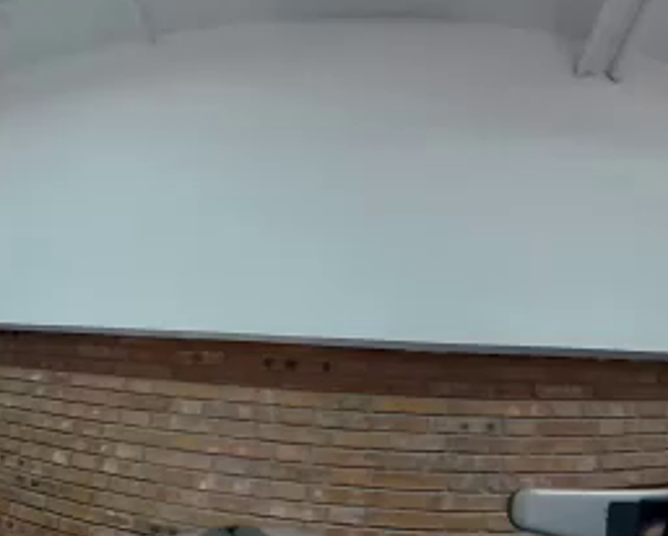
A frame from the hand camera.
1. camera to the spot at (x=219, y=27) distance pls
1.87 meters
2. camera to the spot at (x=1, y=199) distance pls
1.38 meters
3. camera to the spot at (x=463, y=71) distance pls
1.69 meters
4. camera to the spot at (x=84, y=61) distance pls
1.81 meters
